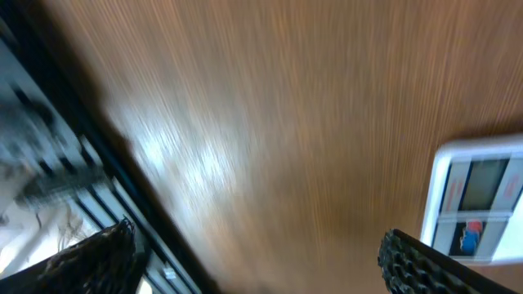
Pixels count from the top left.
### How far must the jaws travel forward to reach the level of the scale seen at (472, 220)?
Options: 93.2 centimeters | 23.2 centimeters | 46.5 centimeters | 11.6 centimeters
11.6 centimeters

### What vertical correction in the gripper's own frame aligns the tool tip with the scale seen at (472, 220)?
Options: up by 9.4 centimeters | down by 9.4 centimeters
down by 9.4 centimeters

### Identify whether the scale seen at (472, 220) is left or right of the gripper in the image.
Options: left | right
right

